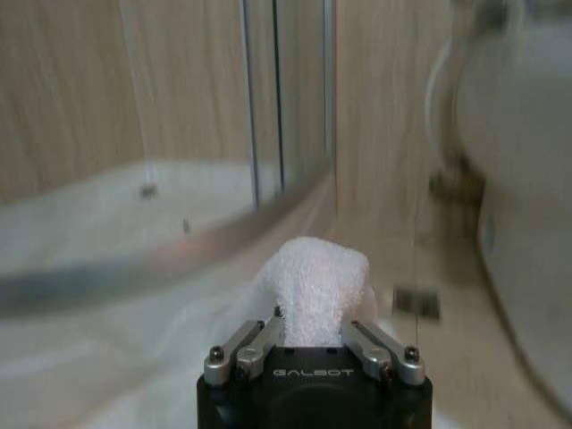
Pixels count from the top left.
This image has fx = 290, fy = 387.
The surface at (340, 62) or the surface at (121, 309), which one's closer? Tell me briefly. The surface at (121, 309) is nearer.
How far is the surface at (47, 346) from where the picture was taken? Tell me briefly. About 48.6 cm.
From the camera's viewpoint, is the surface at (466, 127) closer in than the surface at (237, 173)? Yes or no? yes
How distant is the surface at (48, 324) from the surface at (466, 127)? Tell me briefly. I get 86.3 cm.
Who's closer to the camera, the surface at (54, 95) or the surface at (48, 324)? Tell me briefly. The surface at (48, 324), by the look of it.
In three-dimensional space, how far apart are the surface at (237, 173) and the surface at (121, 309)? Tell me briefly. It's about 70.4 cm.
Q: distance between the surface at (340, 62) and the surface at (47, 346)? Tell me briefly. Just about 92.1 cm.
